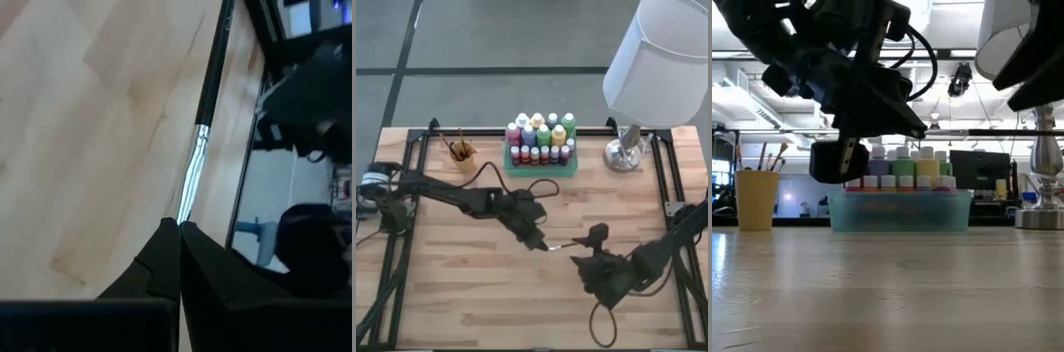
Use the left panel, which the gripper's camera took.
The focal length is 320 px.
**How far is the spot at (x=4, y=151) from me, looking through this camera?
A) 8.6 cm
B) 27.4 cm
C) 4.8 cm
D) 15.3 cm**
D

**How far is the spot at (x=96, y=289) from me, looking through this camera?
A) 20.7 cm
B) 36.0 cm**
A

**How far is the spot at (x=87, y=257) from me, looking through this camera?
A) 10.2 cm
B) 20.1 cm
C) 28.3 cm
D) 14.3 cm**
B

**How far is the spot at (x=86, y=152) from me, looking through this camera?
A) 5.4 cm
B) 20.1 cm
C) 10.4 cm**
B

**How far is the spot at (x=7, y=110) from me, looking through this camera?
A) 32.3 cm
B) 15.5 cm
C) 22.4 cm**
B

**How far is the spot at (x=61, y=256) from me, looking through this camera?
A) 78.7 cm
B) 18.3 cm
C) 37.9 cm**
B

